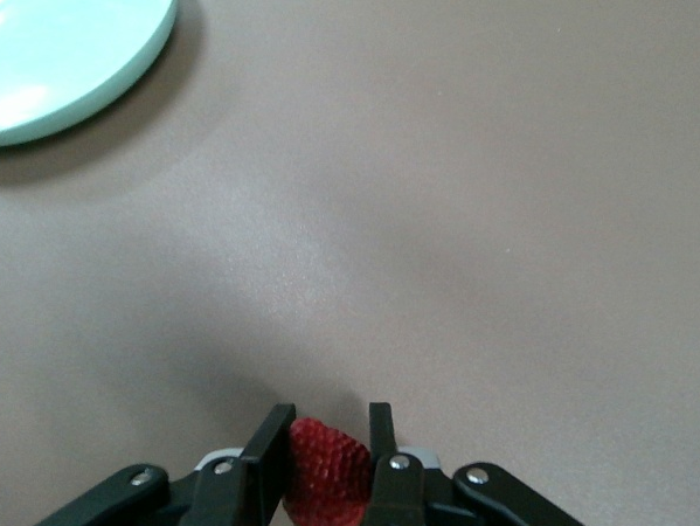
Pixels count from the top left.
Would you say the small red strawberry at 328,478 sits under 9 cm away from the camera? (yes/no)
No
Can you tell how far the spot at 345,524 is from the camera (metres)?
0.124 m
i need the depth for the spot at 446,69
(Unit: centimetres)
24.9 cm
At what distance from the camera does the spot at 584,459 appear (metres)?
0.161 m
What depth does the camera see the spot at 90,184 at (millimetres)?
245 mm
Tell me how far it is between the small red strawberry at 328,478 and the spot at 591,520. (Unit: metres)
0.099 m
